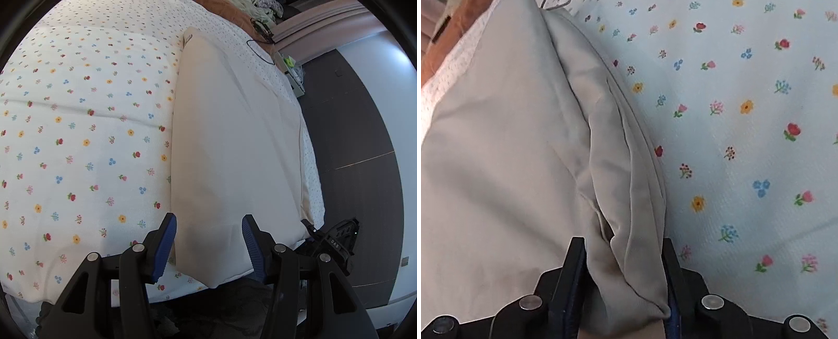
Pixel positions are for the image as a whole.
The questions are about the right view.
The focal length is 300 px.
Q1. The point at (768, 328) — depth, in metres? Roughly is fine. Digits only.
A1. 0.08

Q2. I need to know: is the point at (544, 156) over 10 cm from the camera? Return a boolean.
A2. True

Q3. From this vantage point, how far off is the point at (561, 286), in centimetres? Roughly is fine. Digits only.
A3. 9

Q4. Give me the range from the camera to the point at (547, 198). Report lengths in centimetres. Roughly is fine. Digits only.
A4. 18

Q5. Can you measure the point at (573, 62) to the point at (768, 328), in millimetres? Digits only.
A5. 195

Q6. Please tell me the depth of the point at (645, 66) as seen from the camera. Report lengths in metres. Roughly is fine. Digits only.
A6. 0.20

